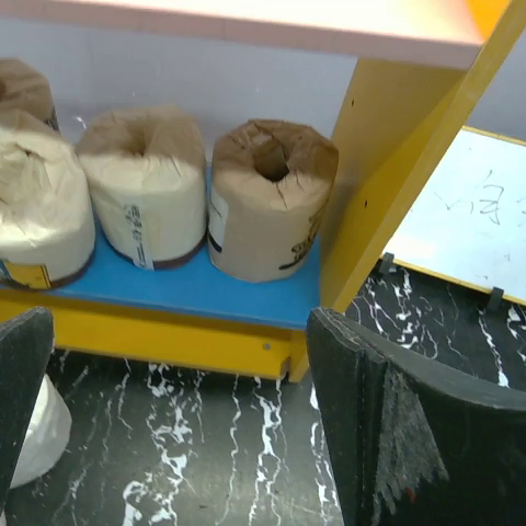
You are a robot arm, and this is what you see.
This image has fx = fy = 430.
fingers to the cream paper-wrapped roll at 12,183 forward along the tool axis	18 centimetres
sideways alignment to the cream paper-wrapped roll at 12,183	13 centimetres to the left
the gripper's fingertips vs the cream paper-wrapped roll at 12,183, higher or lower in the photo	lower
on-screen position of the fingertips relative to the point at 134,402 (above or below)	above
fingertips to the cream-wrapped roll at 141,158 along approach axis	21 centimetres
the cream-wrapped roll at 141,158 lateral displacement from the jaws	4 centimetres to the left
